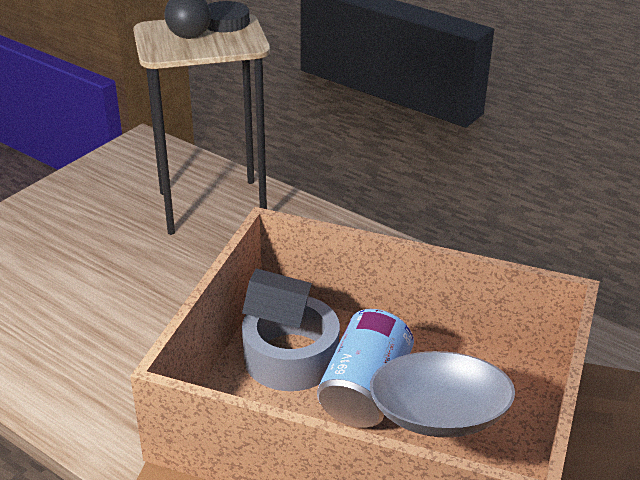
1. Is it the bowl near <442, 393> or the ball near <187, 17> that's closer to the camera?
The bowl is the nearer one.
2. Is it the spot at <388, 59> or the can near <359, 365> that's closer to the camera?
The can near <359, 365> is the nearer one.
3. Is it the spot at <470, 195> or the spot at <325, 365> that's closer to the camera?
The spot at <325, 365> is the nearer one.
4. Is it the spot at <354, 263> or the spot at <359, 399> that's closer to the camera?
The spot at <359, 399> is the nearer one.
5. How far is the spot at <308, 402> from me, looking through this camera?
Somewhere near 103.0 cm.
6. Is the spot at <493, 313> less than 50 cm out from the lens?
No.
7. Tell me how far it is between the bowl near <442, 393> and the can near <359, 365>.
Best guess: 9.1 cm.
8. So how far is the spot at <388, 59> from the ball near <187, 17>?
About 179.5 cm, straight-line.
